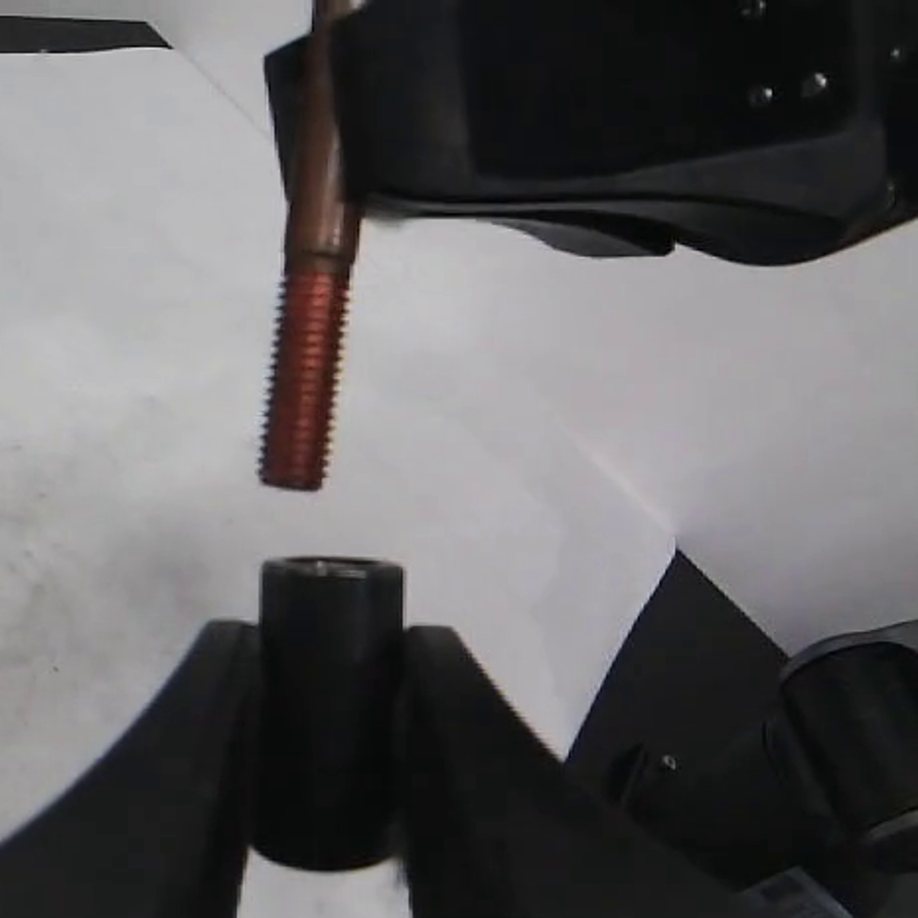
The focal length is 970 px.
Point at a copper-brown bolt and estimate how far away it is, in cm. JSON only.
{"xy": [328, 178], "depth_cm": 11.9}
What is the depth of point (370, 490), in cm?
59.6
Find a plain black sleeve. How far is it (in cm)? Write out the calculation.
Pixel: (328, 691)
Edges: (325, 871), (333, 557)
Apparent span = sqrt((333 - 325)**2 + (871 - 557)**2) = 314 px
Physical span ~ 3.4 cm
Depth = focal length * physical span / apparent span = 970 * 3.4 / 314 = 10.5 cm
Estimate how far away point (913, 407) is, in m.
0.658
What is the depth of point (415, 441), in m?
0.659
